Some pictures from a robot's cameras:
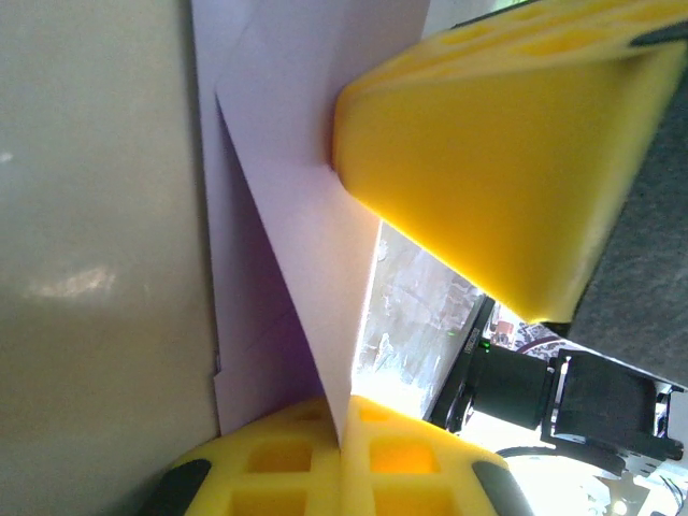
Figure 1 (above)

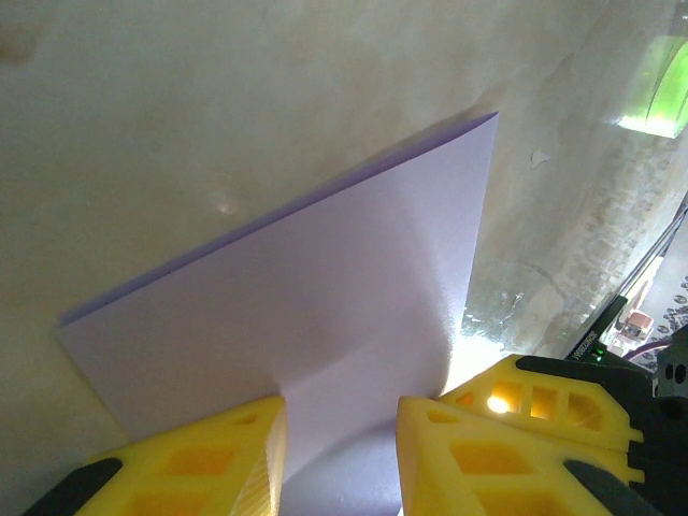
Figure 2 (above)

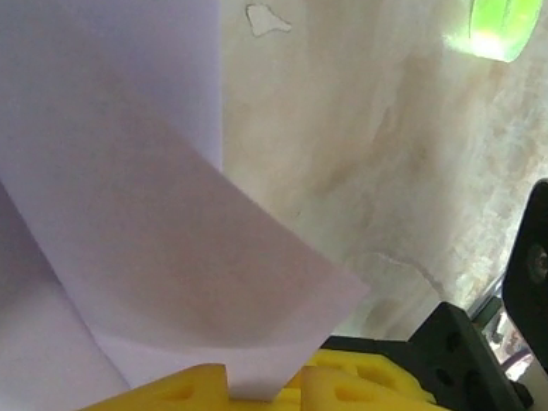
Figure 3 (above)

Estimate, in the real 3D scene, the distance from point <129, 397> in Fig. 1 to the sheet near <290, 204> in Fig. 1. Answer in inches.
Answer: about 1.4 inches
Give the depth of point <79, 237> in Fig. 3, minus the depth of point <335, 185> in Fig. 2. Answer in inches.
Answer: 0.9 inches
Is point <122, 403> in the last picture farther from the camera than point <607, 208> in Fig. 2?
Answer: nope
